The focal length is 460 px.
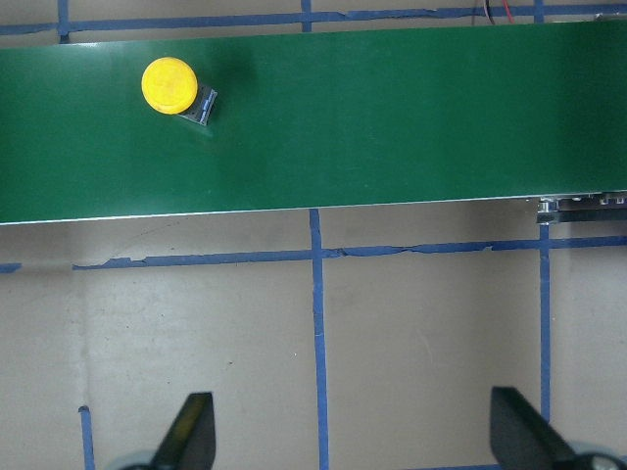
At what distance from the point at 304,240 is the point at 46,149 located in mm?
247

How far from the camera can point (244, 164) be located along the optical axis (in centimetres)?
39.4

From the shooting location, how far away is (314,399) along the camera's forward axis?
484mm

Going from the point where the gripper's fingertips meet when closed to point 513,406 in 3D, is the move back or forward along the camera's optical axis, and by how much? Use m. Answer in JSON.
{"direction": "back", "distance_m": 0.031}

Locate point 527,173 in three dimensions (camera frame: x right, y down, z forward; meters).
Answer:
(0.185, -0.054, 0.398)

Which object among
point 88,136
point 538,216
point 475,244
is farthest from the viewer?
point 475,244

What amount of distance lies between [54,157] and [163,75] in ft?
0.412

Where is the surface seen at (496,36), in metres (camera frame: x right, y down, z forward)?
(0.156, -0.171, 0.392)

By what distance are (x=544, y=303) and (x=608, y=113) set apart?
0.199 meters

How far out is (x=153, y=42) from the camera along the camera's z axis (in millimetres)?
389

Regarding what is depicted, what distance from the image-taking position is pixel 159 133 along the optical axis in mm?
393

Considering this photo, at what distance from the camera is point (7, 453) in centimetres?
48.1

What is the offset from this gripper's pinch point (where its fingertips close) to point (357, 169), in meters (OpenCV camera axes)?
(0.024, -0.114, 0.235)

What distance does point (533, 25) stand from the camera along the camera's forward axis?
39.2cm

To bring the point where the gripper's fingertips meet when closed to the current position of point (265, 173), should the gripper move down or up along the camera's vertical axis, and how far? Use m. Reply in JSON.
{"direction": "up", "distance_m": 0.111}

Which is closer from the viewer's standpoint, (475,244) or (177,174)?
(177,174)

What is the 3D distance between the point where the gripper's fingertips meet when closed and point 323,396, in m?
0.343

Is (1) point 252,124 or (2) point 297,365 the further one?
(2) point 297,365

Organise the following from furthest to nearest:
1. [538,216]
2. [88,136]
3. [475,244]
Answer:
[475,244]
[538,216]
[88,136]

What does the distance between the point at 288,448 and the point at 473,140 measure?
36.4 centimetres

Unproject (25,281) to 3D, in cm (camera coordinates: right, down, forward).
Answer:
(-29.9, 4.8, 46.9)

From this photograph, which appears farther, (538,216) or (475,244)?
(475,244)

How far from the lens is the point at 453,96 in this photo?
39.5 cm

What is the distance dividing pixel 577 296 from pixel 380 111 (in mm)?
295

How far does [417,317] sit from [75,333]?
1.173 feet

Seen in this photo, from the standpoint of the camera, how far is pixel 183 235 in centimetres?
46.9

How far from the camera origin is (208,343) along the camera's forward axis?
0.478 metres
